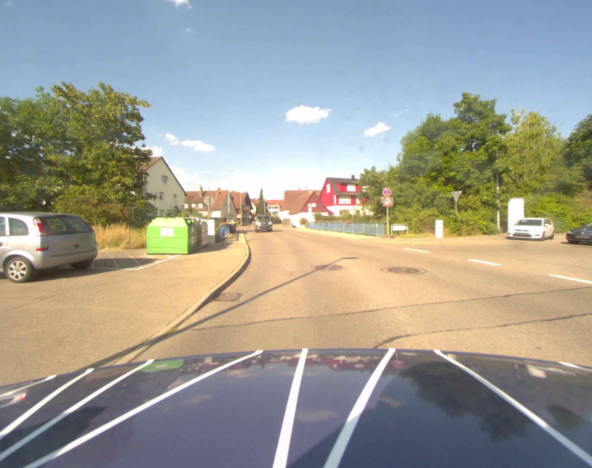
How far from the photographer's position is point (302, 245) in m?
14.8

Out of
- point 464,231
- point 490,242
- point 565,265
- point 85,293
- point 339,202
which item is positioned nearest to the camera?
point 85,293

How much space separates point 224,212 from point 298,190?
846 inches

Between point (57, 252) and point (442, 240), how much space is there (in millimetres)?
17974

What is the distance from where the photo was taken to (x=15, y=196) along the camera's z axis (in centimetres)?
1810

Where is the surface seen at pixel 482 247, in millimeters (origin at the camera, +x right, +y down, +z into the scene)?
(9958, 694, 13424)

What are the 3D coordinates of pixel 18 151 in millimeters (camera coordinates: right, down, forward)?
(-21017, -6280, 20030)

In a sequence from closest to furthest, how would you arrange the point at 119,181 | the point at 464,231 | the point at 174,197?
the point at 464,231, the point at 119,181, the point at 174,197

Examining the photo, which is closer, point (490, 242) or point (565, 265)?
point (565, 265)

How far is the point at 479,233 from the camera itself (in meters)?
19.4

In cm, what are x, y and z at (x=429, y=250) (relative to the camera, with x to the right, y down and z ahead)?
(638, 79, 1209)

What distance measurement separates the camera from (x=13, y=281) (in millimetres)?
5938

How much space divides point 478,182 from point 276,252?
63.5 feet

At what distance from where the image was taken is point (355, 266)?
8.85m

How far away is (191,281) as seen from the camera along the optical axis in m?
6.82

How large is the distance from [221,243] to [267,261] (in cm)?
697

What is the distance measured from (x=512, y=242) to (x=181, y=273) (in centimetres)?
1915

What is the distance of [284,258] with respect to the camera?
10.8m

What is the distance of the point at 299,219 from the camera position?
50.4 metres

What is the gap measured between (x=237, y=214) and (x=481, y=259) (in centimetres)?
6938

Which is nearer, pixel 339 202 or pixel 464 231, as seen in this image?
pixel 464 231

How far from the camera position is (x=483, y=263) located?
8383 mm

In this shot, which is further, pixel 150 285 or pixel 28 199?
pixel 28 199
